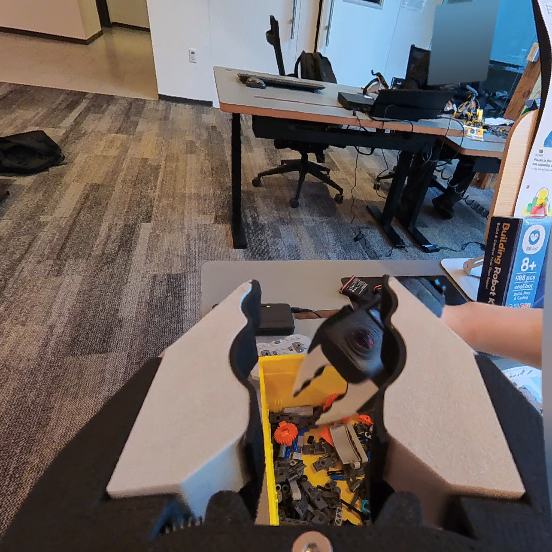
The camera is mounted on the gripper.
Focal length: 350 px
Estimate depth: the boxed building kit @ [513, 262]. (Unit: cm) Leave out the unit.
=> 48.4
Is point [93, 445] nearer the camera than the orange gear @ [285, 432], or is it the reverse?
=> point [93, 445]
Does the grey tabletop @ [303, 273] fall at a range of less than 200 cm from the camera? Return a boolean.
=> True
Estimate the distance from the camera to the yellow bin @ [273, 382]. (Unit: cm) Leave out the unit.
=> 41.3
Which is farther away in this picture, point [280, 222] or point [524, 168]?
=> point [280, 222]
